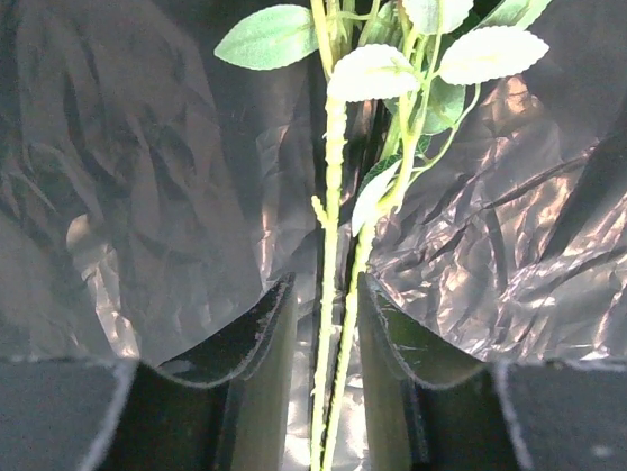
Out of the point at column 179, row 148 and the point at column 298, row 411, closest to the camera is the point at column 179, row 148.
Taking depth into account, the point at column 109, row 217 and the point at column 298, row 411 are 5.0 in apart.
The point at column 109, row 217 has a depth from the camera of 6.8 in.
Looking through the camera, the point at column 251, row 406 is about 2.6 in away.
Looking through the camera, the point at column 134, row 173 is about 6.5 in away.
The depth of the point at column 2, row 124 is 6.1 in.
The point at column 265, row 244 appears at a camera distance of 7.0 in.
